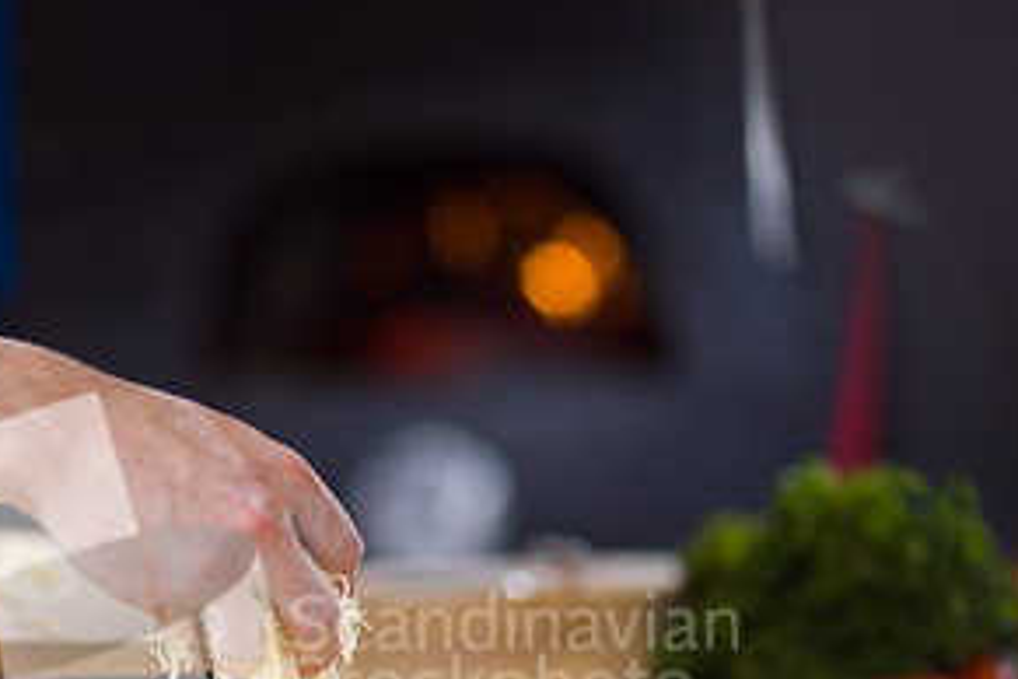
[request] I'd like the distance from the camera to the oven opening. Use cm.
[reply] 257
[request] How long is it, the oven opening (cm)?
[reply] 44
